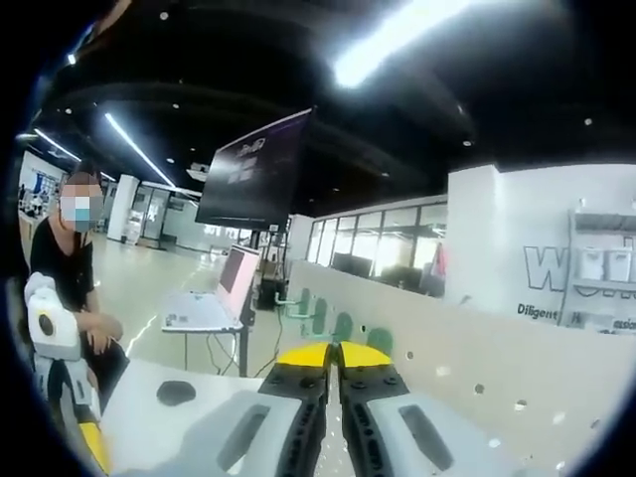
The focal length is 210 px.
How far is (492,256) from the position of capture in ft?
5.96

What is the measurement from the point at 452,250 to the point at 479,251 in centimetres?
38.0

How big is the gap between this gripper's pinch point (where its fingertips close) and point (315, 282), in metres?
0.13

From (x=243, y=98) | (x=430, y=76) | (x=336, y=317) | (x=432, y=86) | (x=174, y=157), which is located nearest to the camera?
(x=336, y=317)

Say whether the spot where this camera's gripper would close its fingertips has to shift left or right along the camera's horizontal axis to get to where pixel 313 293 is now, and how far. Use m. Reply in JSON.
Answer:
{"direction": "left", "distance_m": 0.032}

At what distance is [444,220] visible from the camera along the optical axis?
3181 millimetres

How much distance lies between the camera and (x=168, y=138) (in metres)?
2.70

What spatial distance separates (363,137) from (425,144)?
2.704 feet

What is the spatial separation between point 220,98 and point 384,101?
1.93 m

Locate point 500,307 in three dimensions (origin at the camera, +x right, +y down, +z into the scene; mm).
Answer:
(1826, 687, 1643)

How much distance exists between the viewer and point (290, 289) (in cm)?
33.4

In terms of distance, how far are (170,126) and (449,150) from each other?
4.27 metres

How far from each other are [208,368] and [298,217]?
4504mm

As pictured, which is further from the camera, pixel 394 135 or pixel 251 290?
pixel 394 135

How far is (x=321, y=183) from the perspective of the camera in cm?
413.4

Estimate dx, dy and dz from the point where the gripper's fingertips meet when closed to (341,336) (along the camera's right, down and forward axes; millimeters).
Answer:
(-2, 29, 51)

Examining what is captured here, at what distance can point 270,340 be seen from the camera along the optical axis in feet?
8.02

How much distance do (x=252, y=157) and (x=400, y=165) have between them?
2788 mm

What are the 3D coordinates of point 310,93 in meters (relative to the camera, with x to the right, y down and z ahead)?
(-0.218, -1.613, 1.834)

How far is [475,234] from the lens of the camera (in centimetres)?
205.0

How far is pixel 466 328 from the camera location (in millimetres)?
84

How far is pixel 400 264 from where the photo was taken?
3858 millimetres

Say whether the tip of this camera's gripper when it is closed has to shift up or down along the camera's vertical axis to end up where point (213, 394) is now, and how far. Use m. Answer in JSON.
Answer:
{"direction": "down", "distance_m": 0.304}

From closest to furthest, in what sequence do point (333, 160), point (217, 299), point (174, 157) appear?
point (217, 299), point (333, 160), point (174, 157)

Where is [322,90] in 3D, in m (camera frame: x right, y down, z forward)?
(-0.088, -1.604, 1.777)

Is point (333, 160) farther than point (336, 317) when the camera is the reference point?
Yes

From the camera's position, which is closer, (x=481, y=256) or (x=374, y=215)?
(x=481, y=256)
